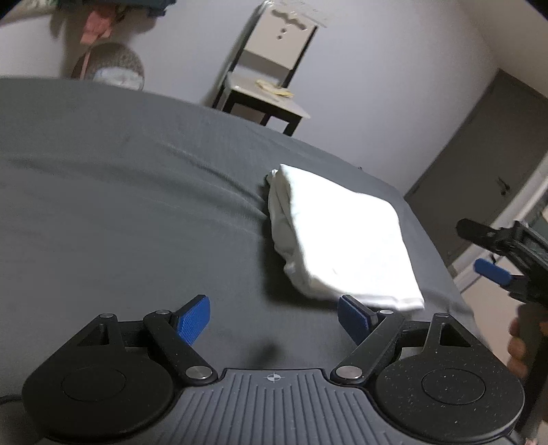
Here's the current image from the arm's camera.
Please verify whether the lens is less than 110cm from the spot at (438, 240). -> no
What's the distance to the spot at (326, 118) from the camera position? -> about 165cm
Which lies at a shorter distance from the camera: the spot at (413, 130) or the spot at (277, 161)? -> the spot at (277, 161)
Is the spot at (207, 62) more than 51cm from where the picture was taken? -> yes
